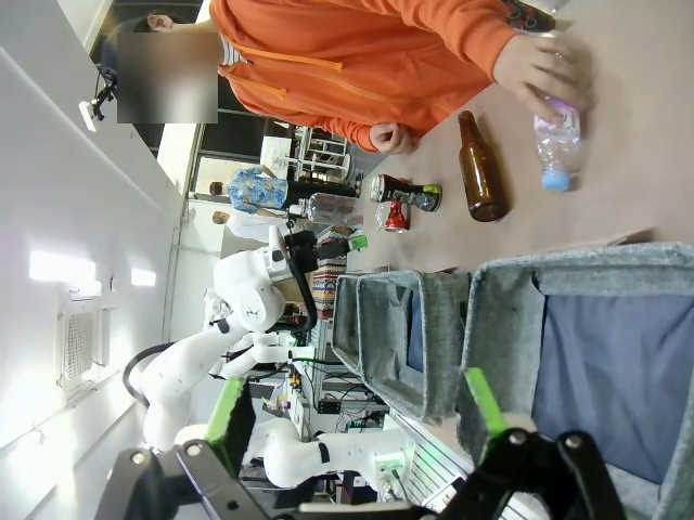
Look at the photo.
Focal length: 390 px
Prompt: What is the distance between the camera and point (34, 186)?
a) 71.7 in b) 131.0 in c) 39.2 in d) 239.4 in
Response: a)

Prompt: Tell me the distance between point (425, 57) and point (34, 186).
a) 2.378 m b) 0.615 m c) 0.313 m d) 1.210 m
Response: a)

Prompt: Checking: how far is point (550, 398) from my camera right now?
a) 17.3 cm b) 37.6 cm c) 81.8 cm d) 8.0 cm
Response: b)

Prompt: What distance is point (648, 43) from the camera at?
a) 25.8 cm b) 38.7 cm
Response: a)

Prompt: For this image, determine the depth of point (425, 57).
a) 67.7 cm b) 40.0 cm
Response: a)

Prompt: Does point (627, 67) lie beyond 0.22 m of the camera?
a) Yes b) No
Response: a)

